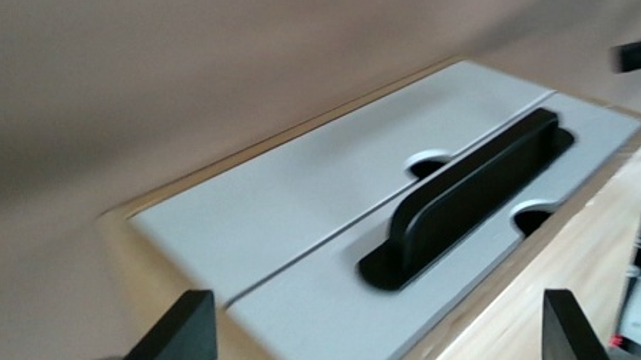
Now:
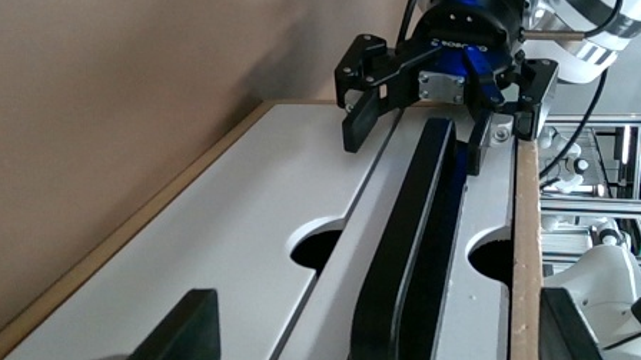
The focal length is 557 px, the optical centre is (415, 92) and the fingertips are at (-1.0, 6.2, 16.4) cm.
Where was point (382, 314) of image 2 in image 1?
[412, 211]
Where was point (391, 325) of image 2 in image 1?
[413, 219]
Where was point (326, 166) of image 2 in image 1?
[467, 117]
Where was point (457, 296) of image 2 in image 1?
[485, 231]
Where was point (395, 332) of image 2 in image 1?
[414, 224]
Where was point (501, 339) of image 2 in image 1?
[492, 264]
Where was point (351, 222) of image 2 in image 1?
[454, 159]
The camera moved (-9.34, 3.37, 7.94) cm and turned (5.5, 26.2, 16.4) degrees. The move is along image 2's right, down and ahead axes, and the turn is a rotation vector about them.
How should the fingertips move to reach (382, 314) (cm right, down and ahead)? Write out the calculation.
Match in image 1: (412, 211)
Lens distortion: small
Corrected for the turn = (412, 211) rotated by (-5.5, -26.2, -16.4) degrees = (186, 319)
Parallax in x = 186 − 382 = -196 px
Pixels from centre = 186 − 415 = -229 px
Depth = (focal length × move right − pixels from centre × move ahead) ÷ parallax = (557 × (-9.34) − (-229) × 7.94) ÷ (-196) = (-5202.38 − (-1818.26)) ÷ (-196) = -3384.12 ÷ (-196) = 17.3 cm
Right of the camera = (x − centre x) × depth ÷ focal length = (382 − 415) × 17.3 ÷ 557 = -1.0 cm
Down from the camera = (y − centre y) × depth ÷ focal length = (314 − 92) × 17.3 ÷ 557 = 6.9 cm
Offset = (right, down, depth) − fingertips = (-1.0, 6.9, 17.3) − (-1.0, 6.2, 16.4) = (0.0, 0.7, 0.9) cm
Between the fingers? maybe
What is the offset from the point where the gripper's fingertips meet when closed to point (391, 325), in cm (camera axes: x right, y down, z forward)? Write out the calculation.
Match in image 1: (413, 219)
Lens distortion: small
Corrected for the turn = (413, 219) rotated by (-5.5, -26.2, -16.4) degrees = (190, 327)
Parallax in x = 190 − 391 = -201 px
Pixels from centre = 190 − 415 = -225 px
Depth = (focal length × move right − pixels from centre × move ahead) ÷ parallax = (557 × (-9.34) − (-225) × 7.94) ÷ (-201) = (-5202.38 − (-1786.5)) ÷ (-201) = -3415.88 ÷ (-201) = 17.0 cm
Right of the camera = (x − centre x) × depth ÷ focal length = (391 − 415) × 17.0 ÷ 557 = -0.7 cm
Down from the camera = (y − centre y) × depth ÷ focal length = (325 − 92) × 17.0 ÷ 557 = 7.1 cm
Offset = (right, down, depth) − fingertips = (-0.7, 7.1, 17.0) − (-1.0, 6.2, 16.4) = (0.3, 0.9, 0.6) cm
Between the fingers? maybe
